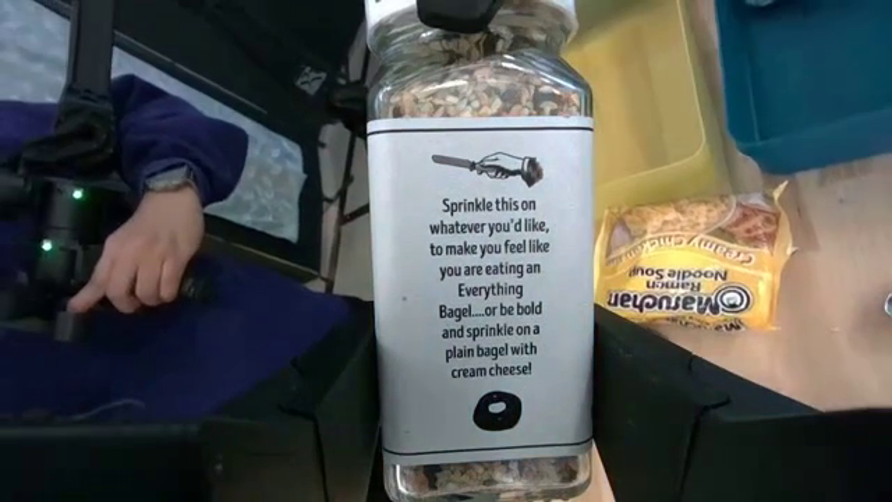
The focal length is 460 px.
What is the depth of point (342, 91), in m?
0.688
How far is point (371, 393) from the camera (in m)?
0.083
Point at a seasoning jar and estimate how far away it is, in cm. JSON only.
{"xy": [481, 126], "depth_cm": 8.2}
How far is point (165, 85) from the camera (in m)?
2.330
